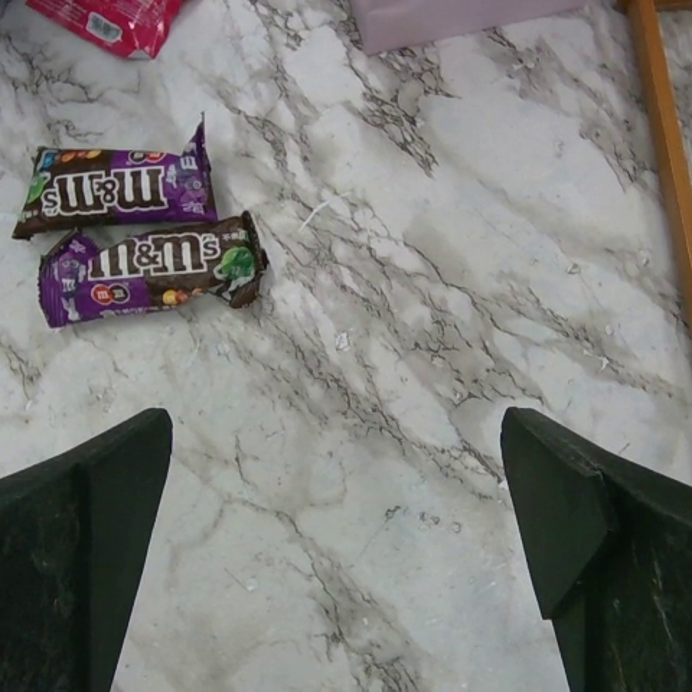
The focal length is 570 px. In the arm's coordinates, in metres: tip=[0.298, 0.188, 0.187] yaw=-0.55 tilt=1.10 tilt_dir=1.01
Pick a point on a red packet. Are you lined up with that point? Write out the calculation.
Red packet: at (126, 28)
Spot straight below the gripper: (340, 449)
Error right in the image ≈ -0.134 m
Error up in the image ≈ 0.263 m
Image right, in the arm's axes = (cos(yaw), sin(yaw)) = (cos(-0.55), sin(-0.55)) = (0.853, -0.523)
Image up, in the arm's axes = (-sin(yaw), cos(yaw)) = (0.523, 0.853)
Move = error right × image right + error up × image up = -0.134 × (0.853, -0.523) + 0.263 × (0.523, 0.853) = (0.023, 0.294) m
Goal = tip + move = (0.298, 0.188) + (0.023, 0.294) = (0.321, 0.482) m
Distance to move = √(0.023² + 0.294²) = 0.295 m
Lined up (within 0.02 m)? 0.295 ≥ 0.02, so no
